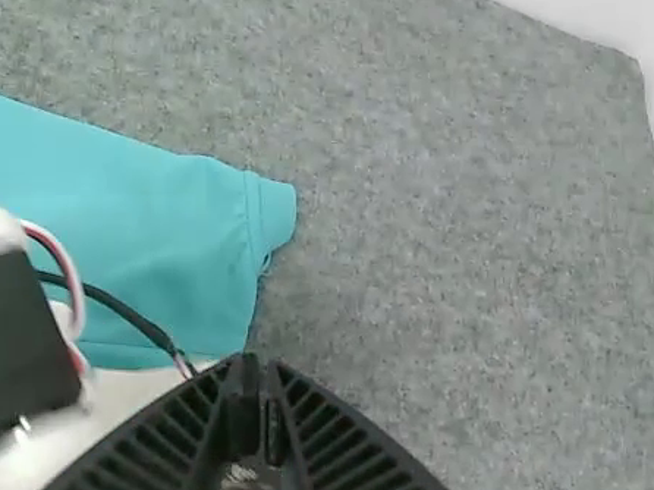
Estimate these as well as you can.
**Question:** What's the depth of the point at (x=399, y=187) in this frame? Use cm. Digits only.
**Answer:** 45.0

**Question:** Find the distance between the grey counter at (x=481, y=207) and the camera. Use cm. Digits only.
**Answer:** 47.8

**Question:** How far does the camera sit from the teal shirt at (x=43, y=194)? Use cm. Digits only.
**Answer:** 33.2

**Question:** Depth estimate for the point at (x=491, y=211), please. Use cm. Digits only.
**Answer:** 48.1

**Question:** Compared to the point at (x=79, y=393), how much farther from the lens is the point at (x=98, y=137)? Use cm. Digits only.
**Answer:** 23.4

